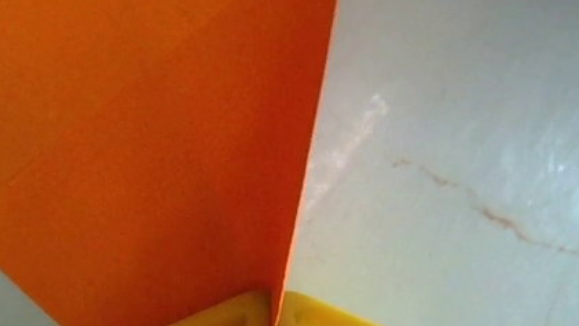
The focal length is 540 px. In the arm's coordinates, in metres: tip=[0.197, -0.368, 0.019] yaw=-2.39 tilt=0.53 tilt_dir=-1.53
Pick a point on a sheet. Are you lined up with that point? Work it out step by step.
Sheet: at (98, 63)
Spot straight below the gripper: (268, 315)
Offset right in the image ≈ -0.027 m
Offset up in the image ≈ 0.044 m
Image right, in the arm's axes = (cos(yaw), sin(yaw)) = (cos(-2.39), sin(-2.39)) = (-0.731, -0.683)
Image up, in the arm's axes = (-sin(yaw), cos(yaw)) = (0.683, -0.731)
Move = offset right × image right + offset up × image up = -0.027 × (-0.731, -0.683) + 0.044 × (0.683, -0.731) = (0.050, -0.014) m
Goal = tip + move = (0.197, -0.368) + (0.050, -0.014) = (0.247, -0.382) m
Length of the move = √(0.050² + (-0.014)²) = 0.052 m
Lined up (within 0.02 m)? 0.052 ≥ 0.02, so no
